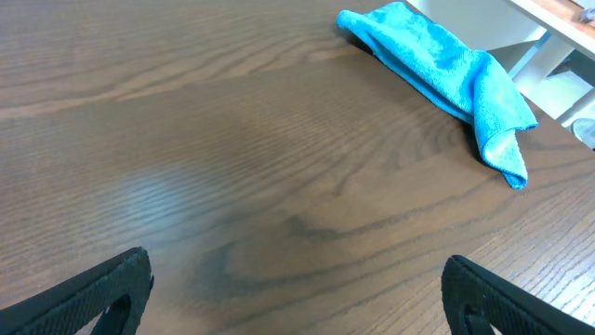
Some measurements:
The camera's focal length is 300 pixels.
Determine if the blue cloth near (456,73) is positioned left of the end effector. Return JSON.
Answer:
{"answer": false}
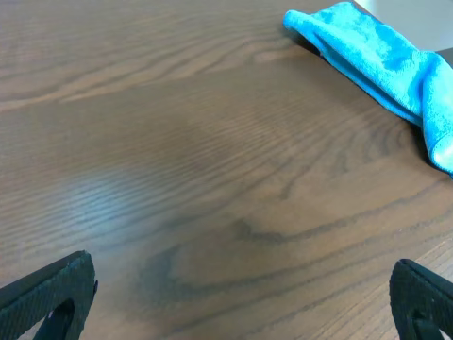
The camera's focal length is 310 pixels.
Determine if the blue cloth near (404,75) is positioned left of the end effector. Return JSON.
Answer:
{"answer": false}
